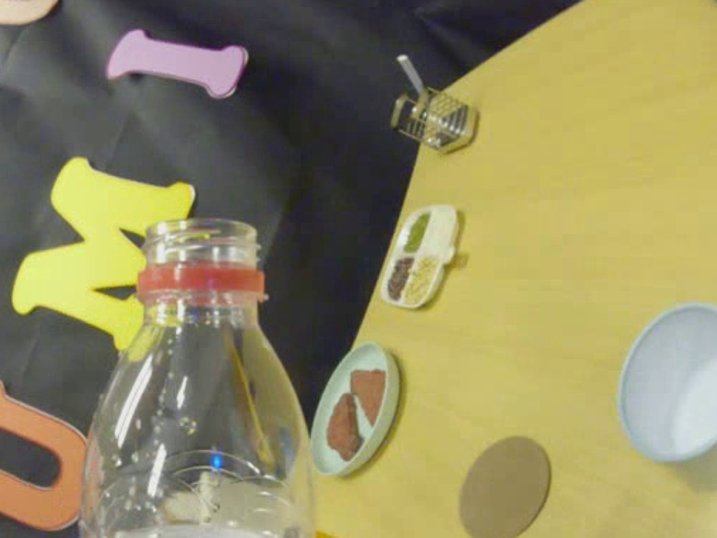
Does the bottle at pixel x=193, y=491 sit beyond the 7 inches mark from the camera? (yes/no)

no

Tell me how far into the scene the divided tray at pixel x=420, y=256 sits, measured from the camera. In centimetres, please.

~68.5 centimetres

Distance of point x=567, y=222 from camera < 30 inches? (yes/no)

yes

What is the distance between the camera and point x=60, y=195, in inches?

~28.6 inches

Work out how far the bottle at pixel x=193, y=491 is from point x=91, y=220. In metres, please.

~0.820 metres

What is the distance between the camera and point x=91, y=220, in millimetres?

~740 millimetres

